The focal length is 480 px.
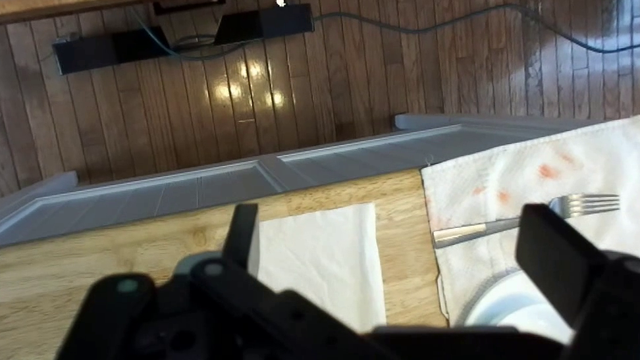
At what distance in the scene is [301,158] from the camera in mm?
881

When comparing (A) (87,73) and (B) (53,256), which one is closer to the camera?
(B) (53,256)

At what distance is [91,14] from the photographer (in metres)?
1.22

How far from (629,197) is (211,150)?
3.396 feet

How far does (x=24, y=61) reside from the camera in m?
1.20

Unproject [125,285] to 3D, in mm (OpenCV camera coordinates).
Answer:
(-43, 23, 105)

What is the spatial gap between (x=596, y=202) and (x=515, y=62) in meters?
1.14

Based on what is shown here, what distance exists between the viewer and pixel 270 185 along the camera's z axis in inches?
24.76

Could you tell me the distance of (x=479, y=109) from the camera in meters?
1.55

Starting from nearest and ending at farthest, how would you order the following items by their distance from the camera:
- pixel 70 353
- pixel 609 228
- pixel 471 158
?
pixel 70 353
pixel 471 158
pixel 609 228

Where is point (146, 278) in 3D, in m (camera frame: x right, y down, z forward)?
(-0.040, 0.023, 0.111)

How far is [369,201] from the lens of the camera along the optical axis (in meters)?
0.49

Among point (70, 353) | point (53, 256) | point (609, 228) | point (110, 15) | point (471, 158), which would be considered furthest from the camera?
point (110, 15)

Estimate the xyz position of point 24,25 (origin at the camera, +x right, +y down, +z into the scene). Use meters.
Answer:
(-0.757, -0.394, 1.192)

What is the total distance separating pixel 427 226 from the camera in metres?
0.52

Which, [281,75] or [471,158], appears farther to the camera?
[281,75]

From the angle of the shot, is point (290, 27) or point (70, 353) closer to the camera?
point (70, 353)

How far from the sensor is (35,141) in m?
1.24

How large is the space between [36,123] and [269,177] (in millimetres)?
864

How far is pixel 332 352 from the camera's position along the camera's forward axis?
0.273 ft

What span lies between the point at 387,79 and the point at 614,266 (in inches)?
54.34

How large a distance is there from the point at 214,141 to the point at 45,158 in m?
0.45

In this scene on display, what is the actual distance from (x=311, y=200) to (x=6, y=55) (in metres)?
1.12
